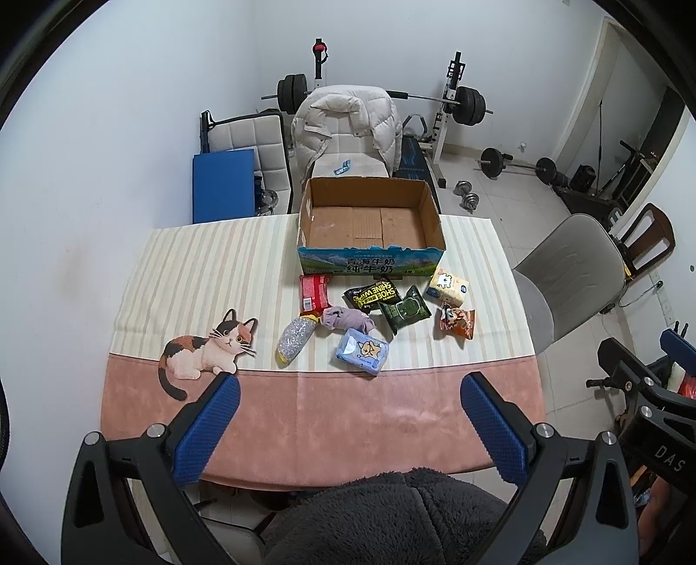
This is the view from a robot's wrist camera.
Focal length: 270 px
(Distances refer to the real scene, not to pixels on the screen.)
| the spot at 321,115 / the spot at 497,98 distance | 5.7 feet. |
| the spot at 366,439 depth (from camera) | 1.6 feet. |
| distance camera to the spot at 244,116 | 3.2 feet. |
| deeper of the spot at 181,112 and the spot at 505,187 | The spot at 505,187. |
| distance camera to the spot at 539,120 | 5.6 feet. |
